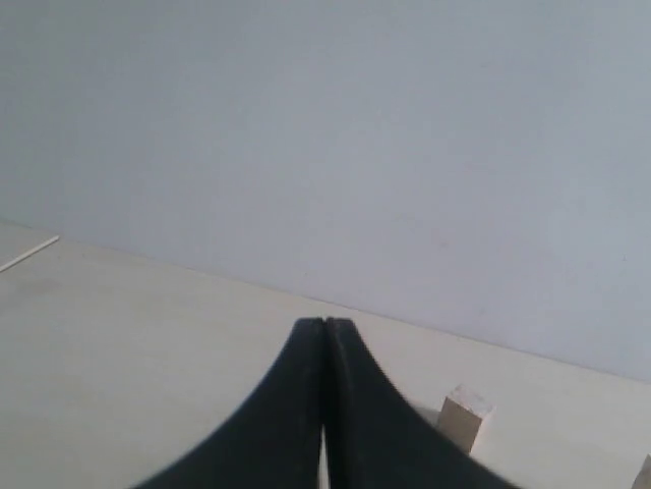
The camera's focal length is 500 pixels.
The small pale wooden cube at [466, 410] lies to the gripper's right.
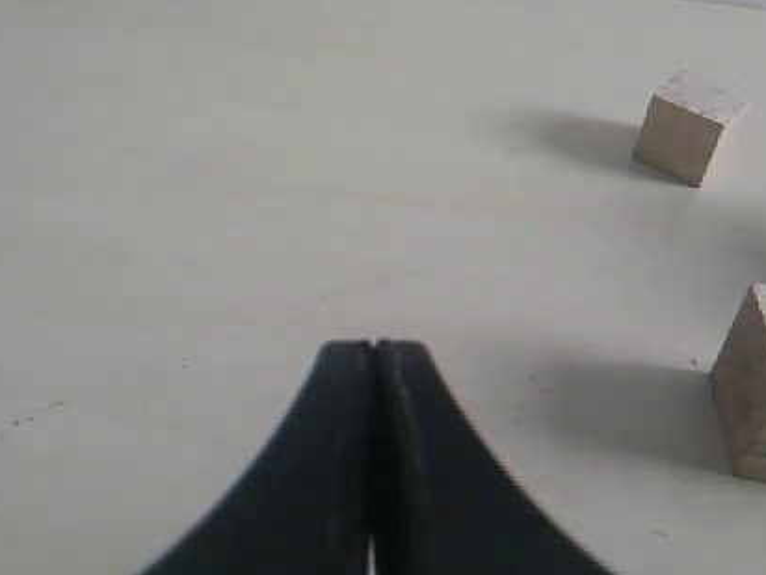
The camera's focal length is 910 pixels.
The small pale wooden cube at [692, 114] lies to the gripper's right.
